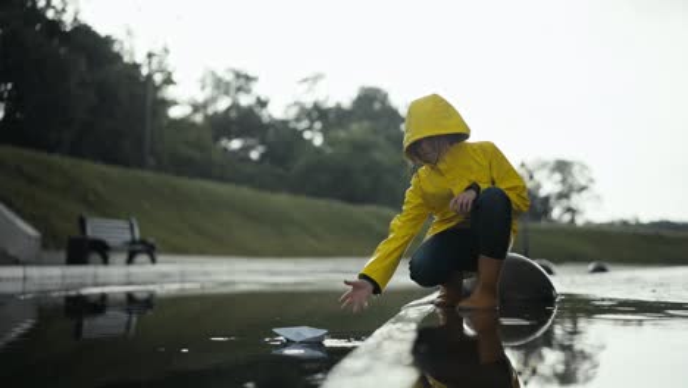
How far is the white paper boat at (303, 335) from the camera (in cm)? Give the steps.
Edge pixels: (272, 331), (328, 331)
Actual span ≈ 27.6 cm
Span in pixels = 328 - 272 = 56 px
Focal length ≈ 830 px
Distance = focal length · actual span / span in pixels = 830 · 27.6 / 56 = 409.1 cm
